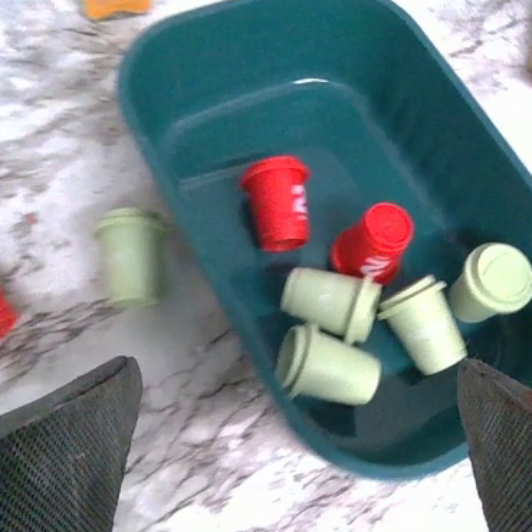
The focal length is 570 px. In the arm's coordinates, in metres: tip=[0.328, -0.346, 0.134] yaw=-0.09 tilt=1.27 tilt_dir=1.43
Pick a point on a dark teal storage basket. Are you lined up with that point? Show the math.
Dark teal storage basket: at (314, 71)
Spot straight below the gripper: (241, 441)
Gap right in the picture: about 0.034 m
Gap up in the picture: about 0.220 m
Picture right, in the arm's axes = (cos(yaw), sin(yaw)) = (cos(-0.09), sin(-0.09)) = (0.996, -0.090)
Picture up, in the arm's axes = (-sin(yaw), cos(yaw)) = (0.090, 0.996)
Move = gap right * picture right + gap up * picture up = 0.034 * (0.996, -0.090) + 0.220 * (0.090, 0.996) = (0.054, 0.216) m
Goal = tip + move = (0.328, -0.346) + (0.054, 0.216) = (0.382, -0.130) m
Distance to move = sqrt(0.054^2 + 0.216^2) = 0.223 m
Lined up (within 0.02 m)? 0.223 >= 0.02, so no
